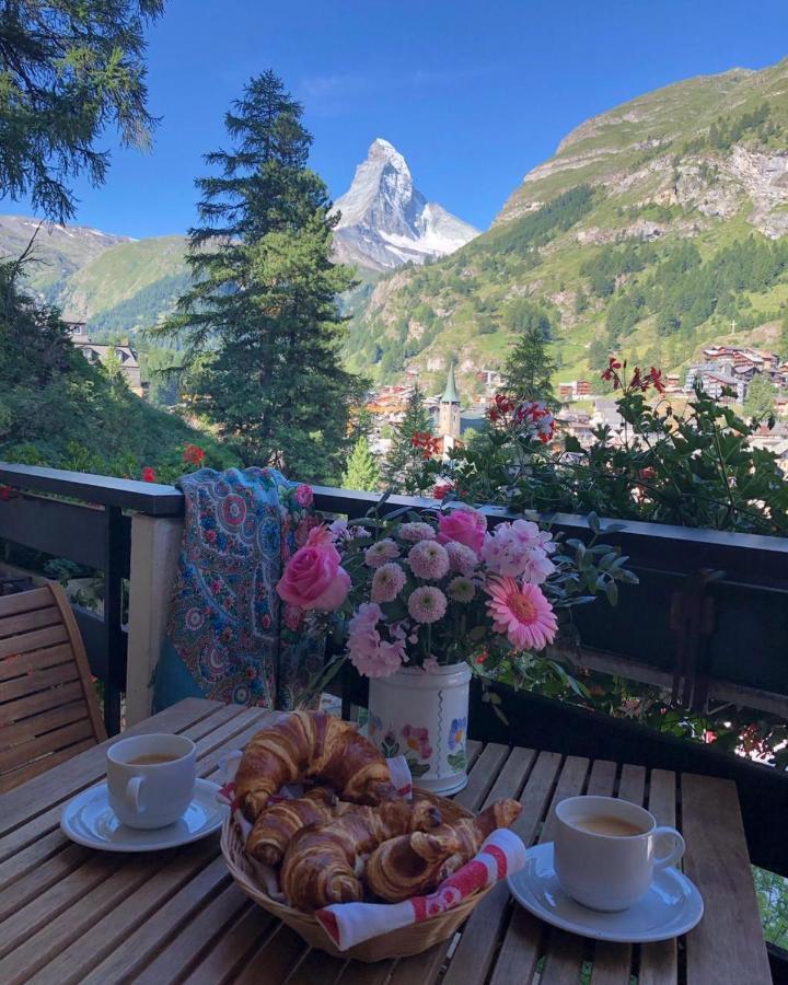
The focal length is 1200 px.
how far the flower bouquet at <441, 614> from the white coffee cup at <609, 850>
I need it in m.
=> 0.29 m.
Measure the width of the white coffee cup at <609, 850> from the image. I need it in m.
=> 0.10 m.
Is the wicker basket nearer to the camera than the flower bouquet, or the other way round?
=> The wicker basket.
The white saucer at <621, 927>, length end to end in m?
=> 0.17 m.
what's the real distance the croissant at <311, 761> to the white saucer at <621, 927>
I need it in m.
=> 0.31 m.
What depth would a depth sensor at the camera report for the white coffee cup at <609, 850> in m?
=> 1.03 m.
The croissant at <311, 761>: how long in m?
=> 0.13 m.
